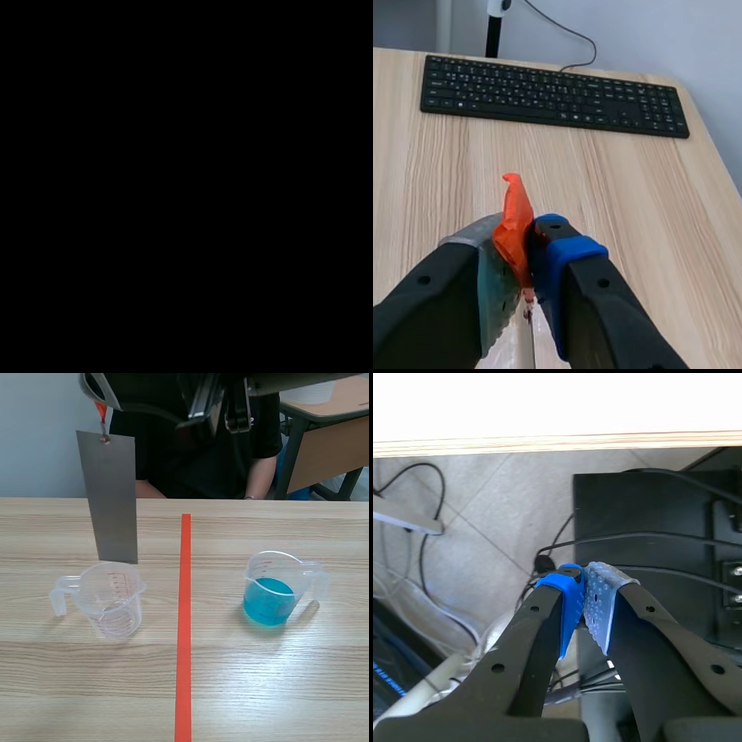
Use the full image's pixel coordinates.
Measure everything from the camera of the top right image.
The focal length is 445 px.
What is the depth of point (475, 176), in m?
0.572
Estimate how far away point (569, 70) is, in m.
0.755
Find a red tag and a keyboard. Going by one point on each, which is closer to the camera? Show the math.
Red tag: at (512, 208), depth: about 11.5 cm
Keyboard: at (552, 95), depth: about 68.8 cm
Comparison: 11.5 < 68.8
Closer: red tag
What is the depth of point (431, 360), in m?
0.084
